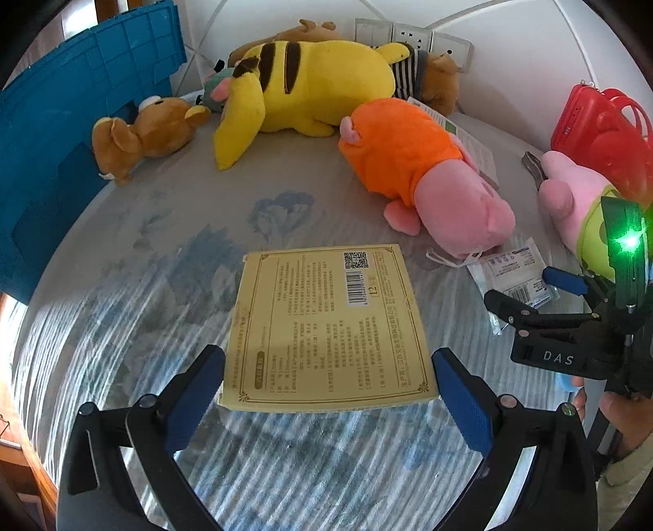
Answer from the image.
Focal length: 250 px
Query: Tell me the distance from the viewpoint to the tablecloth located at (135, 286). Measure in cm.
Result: 20.5 cm
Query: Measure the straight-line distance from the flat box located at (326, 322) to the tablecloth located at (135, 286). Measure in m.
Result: 0.214 m
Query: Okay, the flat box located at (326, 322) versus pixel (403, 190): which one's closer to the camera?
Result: the flat box located at (326, 322)
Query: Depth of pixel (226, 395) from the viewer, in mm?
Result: 100 mm
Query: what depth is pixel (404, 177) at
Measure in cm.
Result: 19.6 cm
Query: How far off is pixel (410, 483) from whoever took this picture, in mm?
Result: 124 mm
